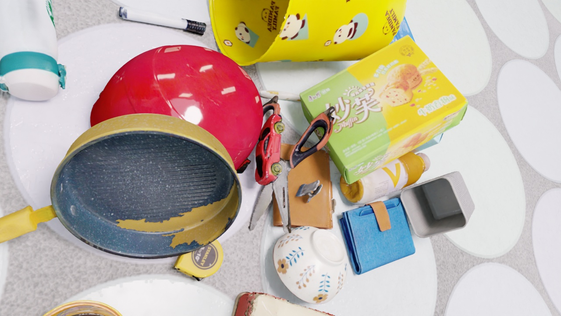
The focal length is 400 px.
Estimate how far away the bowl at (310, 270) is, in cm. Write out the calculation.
Opposite edges: (310, 226), (310, 303)
Actual size ≈ 10.9 cm
Apparent size = 303 - 226 = 77 px
Distance from the camera = focal length * actual size / apparent size = 400 * 10.9 / 77 = 56.6 cm
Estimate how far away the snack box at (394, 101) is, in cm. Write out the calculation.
Opposite edges: (328, 153), (454, 85)
Actual size ≈ 22.7 cm
Apparent size = sqrt((454 - 328)^2 + (153 - 85)^2) = 143 px
Distance from the camera = focal length * actual size / apparent size = 400 * 22.7 / 143 = 63.5 cm
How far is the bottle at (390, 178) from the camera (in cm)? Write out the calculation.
Opposite edges: (342, 193), (429, 162)
Actual size ≈ 16.3 cm
Apparent size = sqrt((429 - 342)^2 + (193 - 162)^2) = 92 px
Distance from the camera = focal length * actual size / apparent size = 400 * 16.3 / 92 = 70.9 cm
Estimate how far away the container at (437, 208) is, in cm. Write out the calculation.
Opposite edges: (407, 216), (470, 195)
Actual size ≈ 11.9 cm
Apparent size = sqrt((470 - 407)^2 + (216 - 195)^2) = 66 px
Distance from the camera = focal length * actual size / apparent size = 400 * 11.9 / 66 = 72.1 cm
